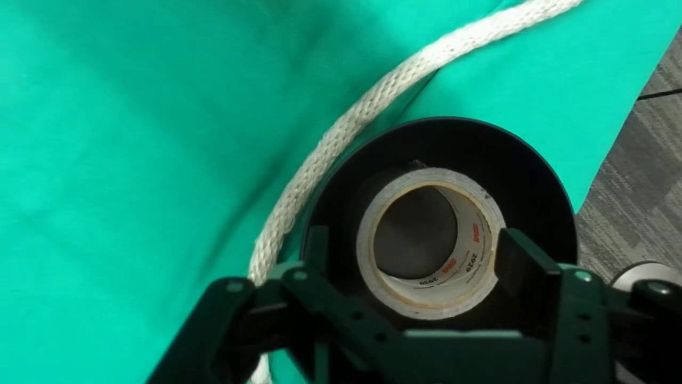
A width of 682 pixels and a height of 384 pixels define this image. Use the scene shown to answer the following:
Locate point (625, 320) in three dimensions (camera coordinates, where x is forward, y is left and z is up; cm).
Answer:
(11.2, -8.1, -3.6)

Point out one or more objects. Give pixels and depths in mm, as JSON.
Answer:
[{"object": "floor", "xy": [634, 176], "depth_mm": 1286}, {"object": "bowl", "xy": [453, 137], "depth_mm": 231}]

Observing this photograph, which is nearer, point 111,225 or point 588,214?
point 111,225

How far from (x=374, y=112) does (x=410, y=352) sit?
19.5 cm

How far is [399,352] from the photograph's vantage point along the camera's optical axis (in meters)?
0.08

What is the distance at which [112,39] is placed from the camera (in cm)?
24.1

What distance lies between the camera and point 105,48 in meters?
0.24

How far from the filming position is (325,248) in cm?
13.9

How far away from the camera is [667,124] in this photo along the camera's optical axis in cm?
127.3

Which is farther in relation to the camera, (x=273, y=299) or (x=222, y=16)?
(x=222, y=16)

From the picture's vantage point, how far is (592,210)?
127.9 cm

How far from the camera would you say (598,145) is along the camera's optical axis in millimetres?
300

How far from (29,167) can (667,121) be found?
1633mm

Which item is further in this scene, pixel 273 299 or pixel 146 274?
pixel 146 274

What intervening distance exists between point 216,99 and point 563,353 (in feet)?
0.77

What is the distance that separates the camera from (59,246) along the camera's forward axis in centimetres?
24.7

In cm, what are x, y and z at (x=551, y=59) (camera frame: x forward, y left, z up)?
(28.5, -15.2, 9.8)

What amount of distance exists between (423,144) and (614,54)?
0.18m
